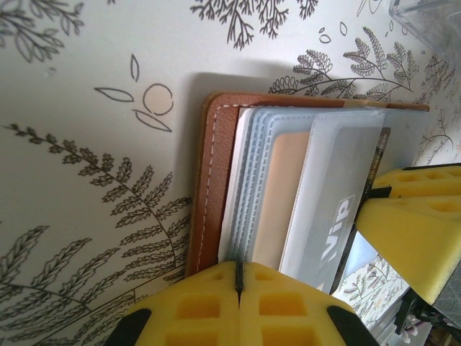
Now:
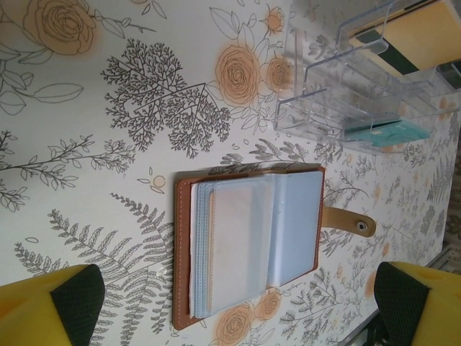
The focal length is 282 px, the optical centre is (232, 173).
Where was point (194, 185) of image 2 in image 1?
[245, 113]
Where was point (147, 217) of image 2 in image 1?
[129, 188]
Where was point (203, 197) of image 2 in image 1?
[260, 142]
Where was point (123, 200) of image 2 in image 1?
[57, 148]
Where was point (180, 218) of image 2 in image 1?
[207, 188]
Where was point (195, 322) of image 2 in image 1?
out of view
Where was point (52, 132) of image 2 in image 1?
out of view
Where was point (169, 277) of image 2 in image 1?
hidden
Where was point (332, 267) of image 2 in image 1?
hidden
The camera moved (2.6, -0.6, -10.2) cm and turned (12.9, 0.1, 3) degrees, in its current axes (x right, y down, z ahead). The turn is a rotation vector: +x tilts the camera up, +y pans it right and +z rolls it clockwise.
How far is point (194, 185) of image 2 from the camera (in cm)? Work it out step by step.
Match in image 1: (245, 113)
Lens distortion: small
Without the rotation = (245, 113) rotated by (-12.9, -0.1, -3) degrees = (243, 177)
Parallax in x = 243 - 194 = 49 px
Pixels from centre = 243 - 232 = 11 px
Depth = (focal length × move right - pixels from centre × move ahead) / parallax = (282 × 2.6 - 11 × (-10.2)) / 49 = (733.2 - (-112.2)) / 49 = 845.4 / 49 = 17.3 cm
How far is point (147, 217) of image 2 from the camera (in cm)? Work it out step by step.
Match in image 1: (129, 188)
Lens distortion: small
Without the rotation = (129, 188) rotated by (-12.9, -0.1, -3) degrees = (127, 259)
Parallax in y = 259 - 217 = 42 px
Pixels from centre = 259 - 173 = 86 px
Depth = (focal length × move down - pixels from centre × move ahead) / parallax = (282 × (-0.6) - 86 × (-10.2)) / 42 = (-169.2 - (-877.2)) / 42 = 708 / 42 = 16.9 cm
